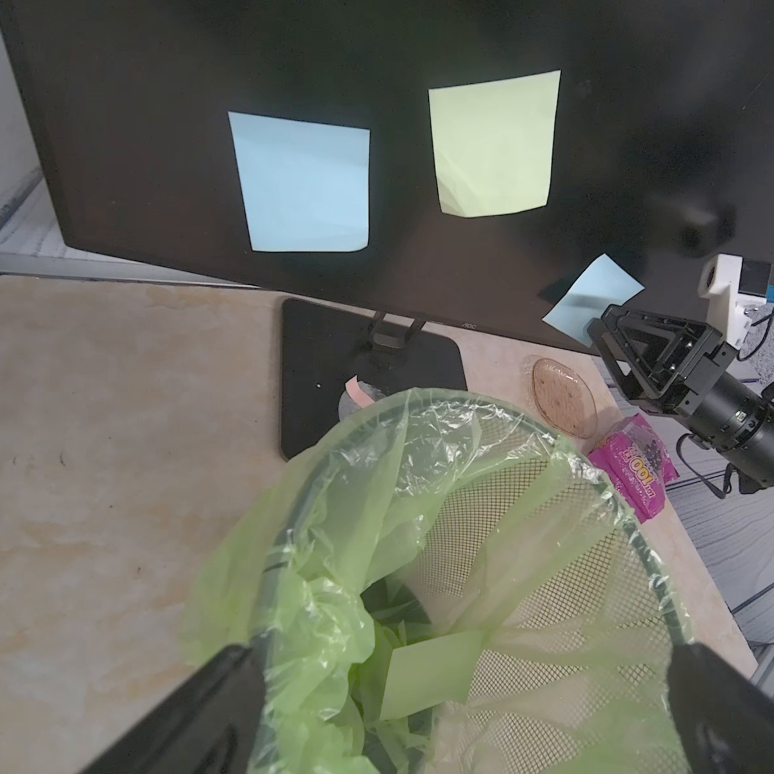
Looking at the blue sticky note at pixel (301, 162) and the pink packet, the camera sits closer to the blue sticky note.
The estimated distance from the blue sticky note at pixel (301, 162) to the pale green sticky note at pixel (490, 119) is 11.4 cm.
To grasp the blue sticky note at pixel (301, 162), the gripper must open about 7.6 cm.
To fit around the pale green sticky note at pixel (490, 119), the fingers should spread 7.4 cm.
